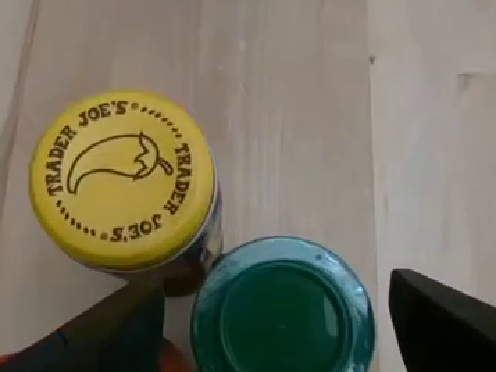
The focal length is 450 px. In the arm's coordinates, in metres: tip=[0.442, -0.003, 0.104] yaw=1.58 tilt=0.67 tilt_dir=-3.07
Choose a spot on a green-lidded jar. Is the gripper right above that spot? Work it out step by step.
Green-lidded jar: at (281, 326)
Spot straight below the gripper: (274, 291)
Offset right in the image ~ 0.002 m
Offset up in the image ~ -0.009 m
Image right, in the arm's axes = (cos(yaw), sin(yaw)) = (cos(1.58), sin(1.58)) = (-0.009, 1.000)
Image up, in the arm's axes = (-sin(yaw), cos(yaw)) = (-1.000, -0.009)
Move = offset right * image right + offset up * image up = 0.002 * (-0.009, 1.000) + (-0.009) * (-1.000, -0.009) = (0.009, 0.002) m
Target = tip + move = (0.442, -0.003) + (0.009, 0.002) = (0.451, -0.001) m
Length of the move = sqrt(0.009**2 + 0.002**2) = 0.009 m
Lined up (within 0.02 m)? 0.009 < 0.02, so yes
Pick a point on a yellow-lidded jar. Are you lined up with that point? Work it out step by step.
Yellow-lidded jar: at (120, 178)
Spot straight below the gripper: (274, 291)
Offset right in the image ~ -0.040 m
Offset up in the image ~ 0.028 m
Image right, in the arm's axes = (cos(yaw), sin(yaw)) = (cos(1.58), sin(1.58)) = (-0.009, 1.000)
Image up, in the arm's axes = (-sin(yaw), cos(yaw)) = (-1.000, -0.009)
Move = offset right * image right + offset up * image up = -0.040 * (-0.009, 1.000) + 0.028 * (-1.000, -0.009) = (-0.028, -0.040) m
Target = tip + move = (0.442, -0.003) + (-0.028, -0.040) = (0.414, -0.043) m
Length of the move = sqrt((-0.028)**2 + (-0.040)**2) = 0.049 m
Lined up (within 0.02 m)? 0.049 >= 0.02, so no
